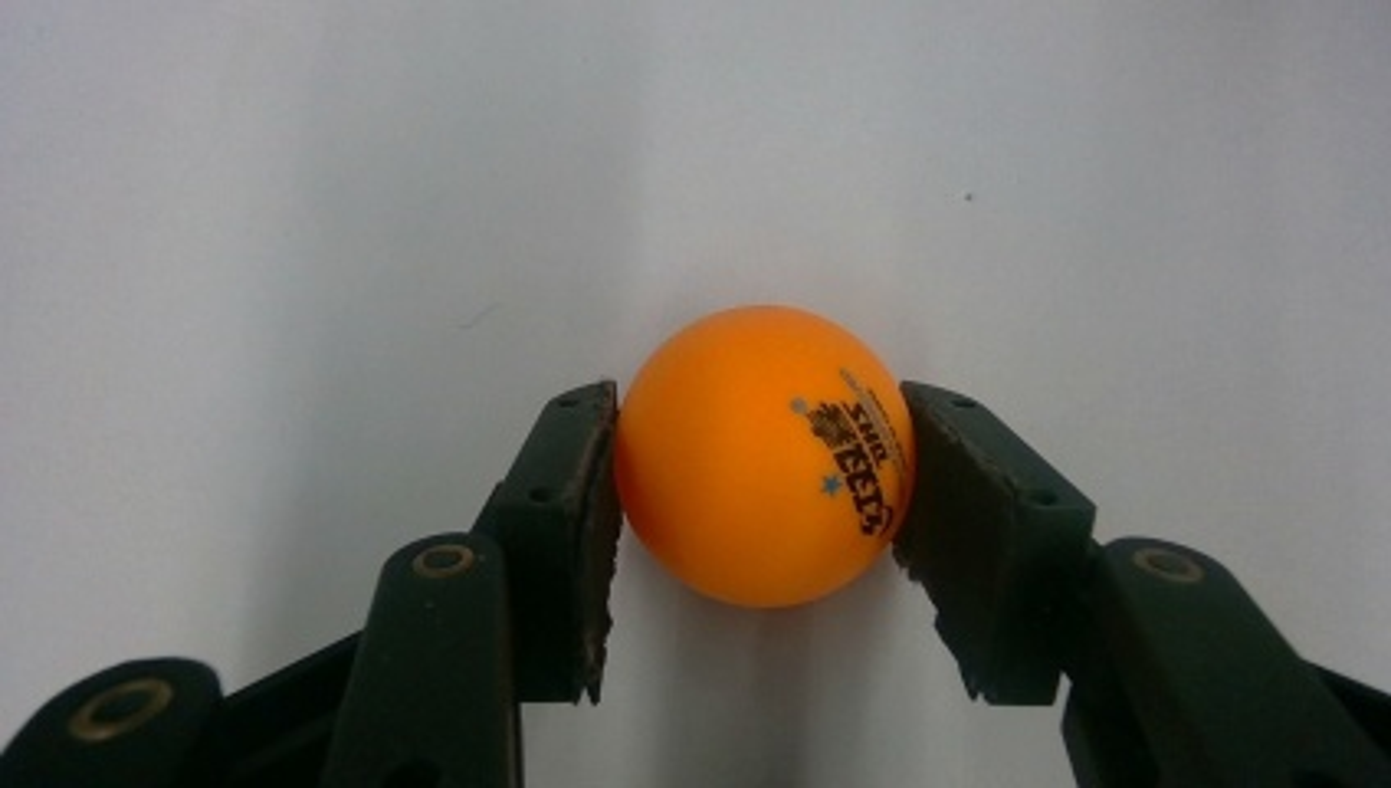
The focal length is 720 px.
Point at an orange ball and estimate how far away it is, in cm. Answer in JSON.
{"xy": [766, 428], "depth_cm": 6.9}
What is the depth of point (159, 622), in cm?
12.6
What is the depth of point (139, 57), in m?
0.142
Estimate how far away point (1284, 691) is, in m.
0.049
